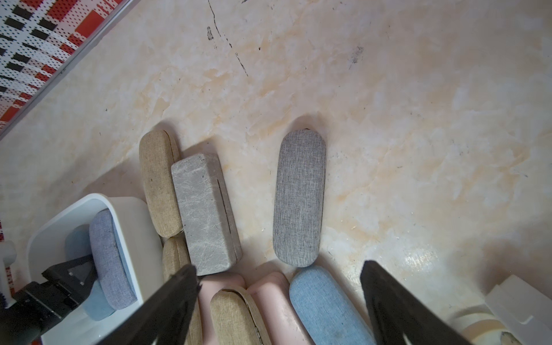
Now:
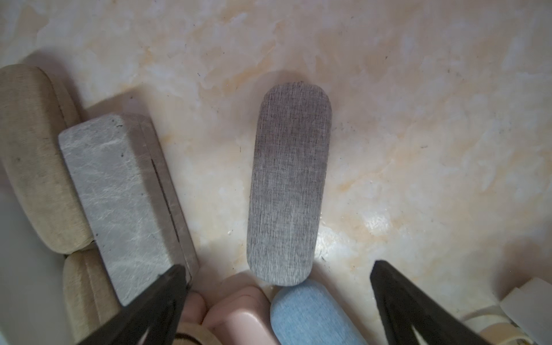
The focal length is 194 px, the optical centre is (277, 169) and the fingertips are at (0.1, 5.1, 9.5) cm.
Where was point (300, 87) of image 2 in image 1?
[303, 133]
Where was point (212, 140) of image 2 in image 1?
[253, 167]
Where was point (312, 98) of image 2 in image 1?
[311, 139]
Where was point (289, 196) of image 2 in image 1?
[298, 200]
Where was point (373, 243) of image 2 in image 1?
[367, 241]
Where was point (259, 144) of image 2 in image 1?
[279, 167]
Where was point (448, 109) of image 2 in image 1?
[414, 140]
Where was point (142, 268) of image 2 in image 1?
[208, 248]
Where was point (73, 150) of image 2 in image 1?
[178, 174]
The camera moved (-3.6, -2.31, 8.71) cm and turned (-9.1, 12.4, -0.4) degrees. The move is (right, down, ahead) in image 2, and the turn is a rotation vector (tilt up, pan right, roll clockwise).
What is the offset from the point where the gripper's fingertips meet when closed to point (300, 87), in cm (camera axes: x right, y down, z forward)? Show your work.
Same point in image 1: (303, 133)
Lens distortion: small
Without the rotation = (303, 133) rotated by (9.1, -12.4, 0.4) degrees = (261, 100)
Parallax in x = 261 - 300 = -39 px
Pixels from centre = 261 - 277 = -16 px
Depth = (focal length * move right - pixels from centre * move ahead) / parallax = (194 * (-3.6) - (-16) * 8.71) / (-39) = (-698.4 - (-139.36)) / (-39) = -559.04 / (-39) = 14.3 cm
Right of the camera ≈ 1.7 cm
Down from the camera ≈ -5.7 cm
Offset = (right, down, depth) - fingertips = (1.7, -5.7, 14.3) - (0.1, 5.1, 9.5) = (1.6, -10.8, 4.8) cm
Between the fingers? no
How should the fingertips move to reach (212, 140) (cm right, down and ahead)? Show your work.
Same point in image 1: (253, 167)
Lens distortion: small
Without the rotation = (253, 167) rotated by (9.1, -12.4, 0.4) degrees = (208, 134)
Parallax in y = 134 - 140 = -6 px, too small to triangulate
Depth ≈ 19.0 cm
Right of the camera = (x - centre x) * depth / focal length = (212 - 277) * 19.0 / 194 = -6.4 cm
Down from the camera = (y - centre y) * depth / focal length = (140 - 169) * 19.0 / 194 = -2.8 cm
Offset = (right, down, depth) - fingertips = (-6.4, -2.8, 19.0) - (0.1, 5.1, 9.5) = (-6.5, -7.9, 9.5) cm
Between the fingers? no
